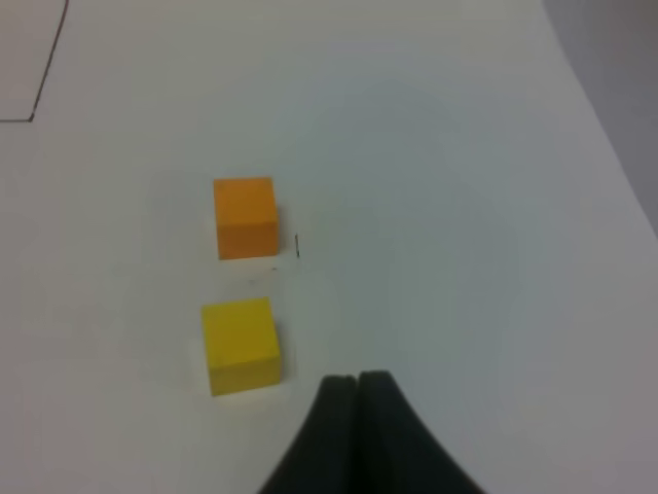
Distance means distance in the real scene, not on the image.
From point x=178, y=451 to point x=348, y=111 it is 33.0cm.
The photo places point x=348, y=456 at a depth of 8.8cm.
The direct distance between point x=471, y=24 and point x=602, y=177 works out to 23.6cm.
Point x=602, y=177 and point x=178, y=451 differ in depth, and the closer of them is point x=178, y=451.
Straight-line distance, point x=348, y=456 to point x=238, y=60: 54.9cm.
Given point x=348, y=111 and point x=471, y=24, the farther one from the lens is point x=471, y=24.
